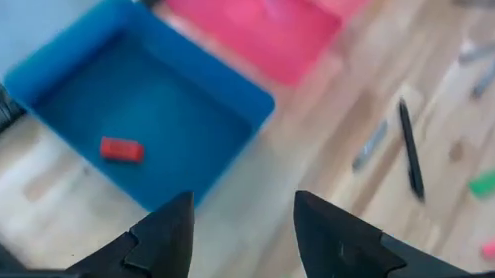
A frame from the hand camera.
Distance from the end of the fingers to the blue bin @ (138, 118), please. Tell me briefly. roughly 33.4 cm
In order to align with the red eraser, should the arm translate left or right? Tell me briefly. It's left for the red eraser.
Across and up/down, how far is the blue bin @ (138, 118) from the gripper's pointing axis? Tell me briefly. It's 11.7 cm left and 4.8 cm down.
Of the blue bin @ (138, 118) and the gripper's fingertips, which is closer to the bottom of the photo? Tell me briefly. The gripper's fingertips are nearer the bottom of the photo than the blue bin @ (138, 118).
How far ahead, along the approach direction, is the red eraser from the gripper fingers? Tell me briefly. 27.2 cm or so.
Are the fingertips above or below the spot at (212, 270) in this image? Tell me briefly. In the image, the fingertips are above the spot at (212, 270).
